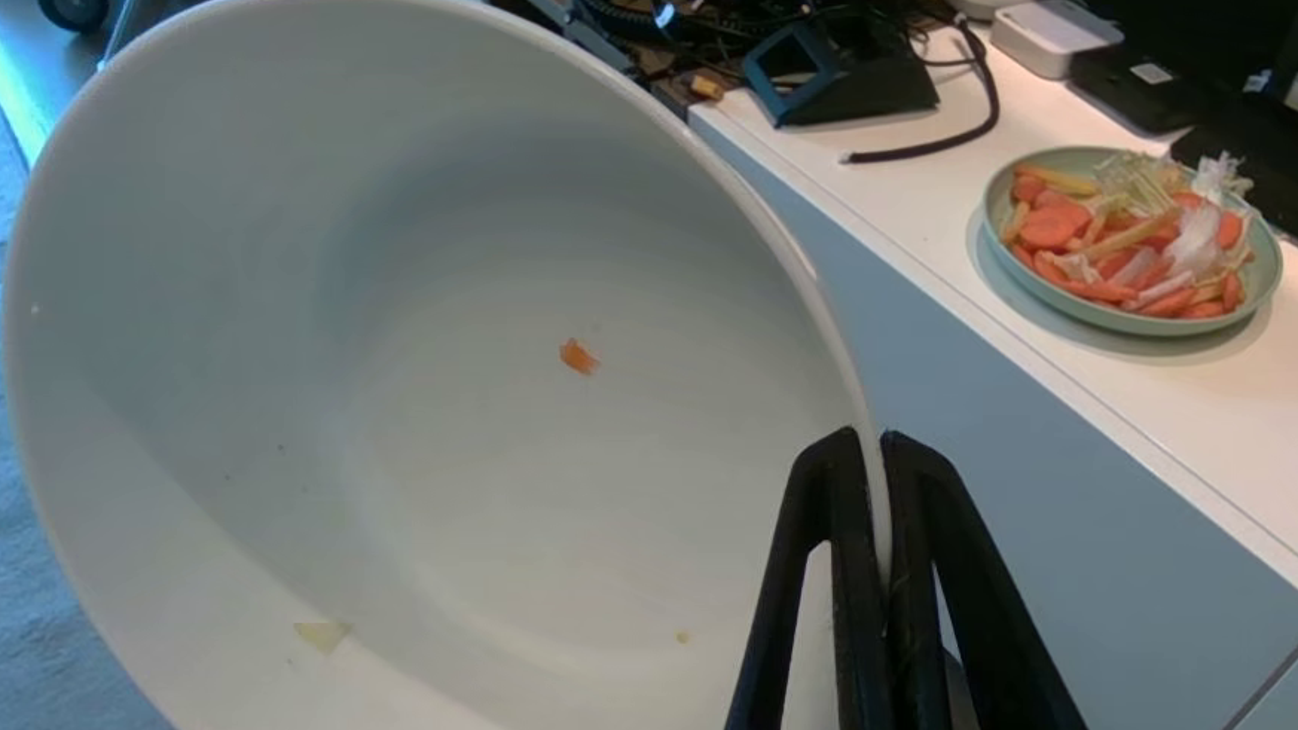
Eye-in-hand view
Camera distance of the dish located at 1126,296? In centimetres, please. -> That's 58 cm.
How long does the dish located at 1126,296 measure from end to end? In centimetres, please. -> About 19 cm, I think.
